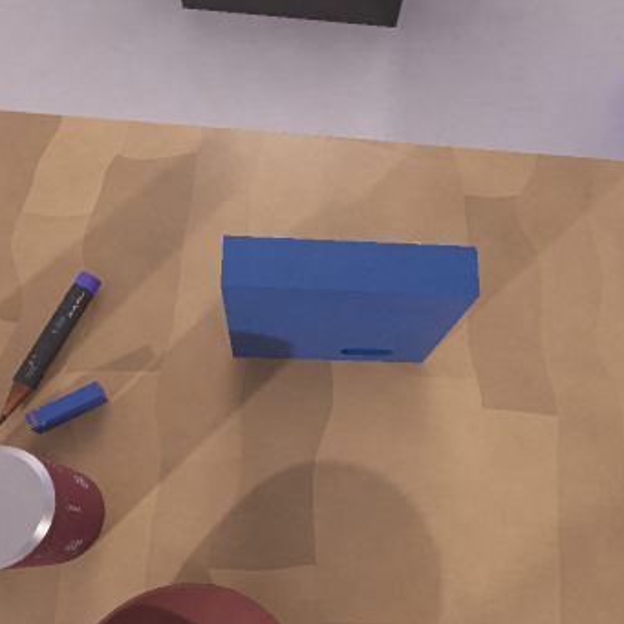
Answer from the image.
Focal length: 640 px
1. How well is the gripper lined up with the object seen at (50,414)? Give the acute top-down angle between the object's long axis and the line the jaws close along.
27 degrees
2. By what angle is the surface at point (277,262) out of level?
0 degrees
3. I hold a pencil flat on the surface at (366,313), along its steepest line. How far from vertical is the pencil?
0 degrees
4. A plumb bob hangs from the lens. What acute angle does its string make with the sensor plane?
69 degrees
